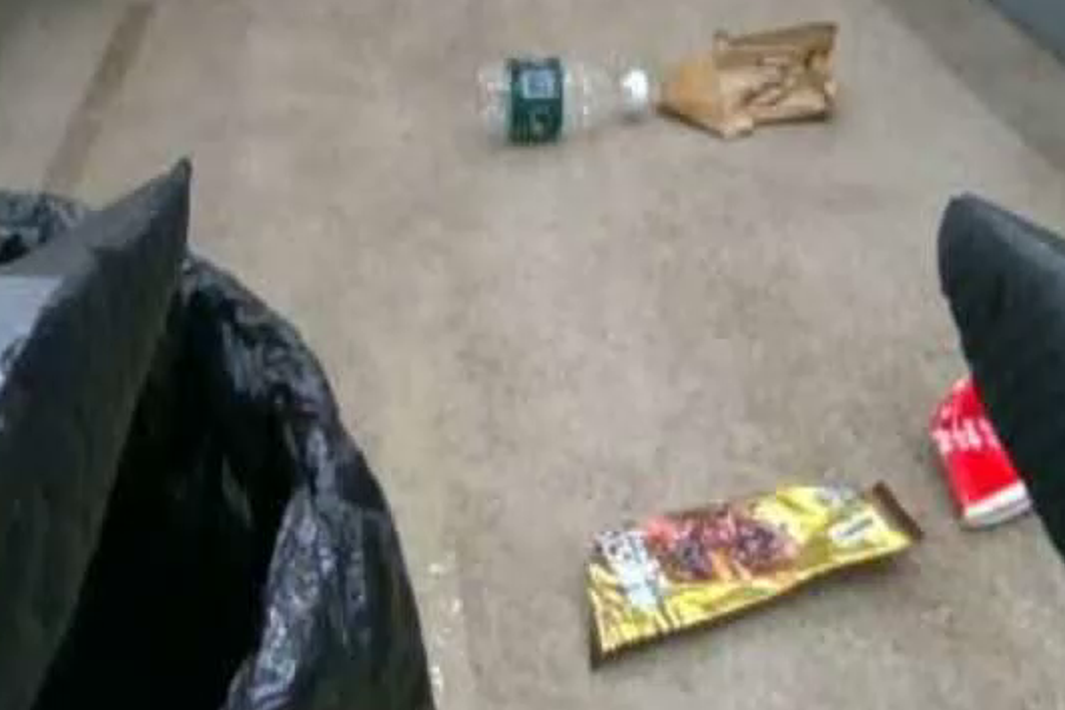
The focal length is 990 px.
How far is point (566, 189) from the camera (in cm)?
93.6
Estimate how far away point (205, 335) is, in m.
0.316
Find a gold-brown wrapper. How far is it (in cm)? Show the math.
Location: (670, 574)
Opposite edges: (591, 601), (892, 498)
Span in pixels = √((892 − 591)² + (601 − 498)²) = 318 px
Physical span ≈ 19.6 cm
Depth = focal length × physical span ÷ span in pixels = 990 × 19.6 ÷ 318 = 61.0 cm
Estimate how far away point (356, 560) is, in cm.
24.0
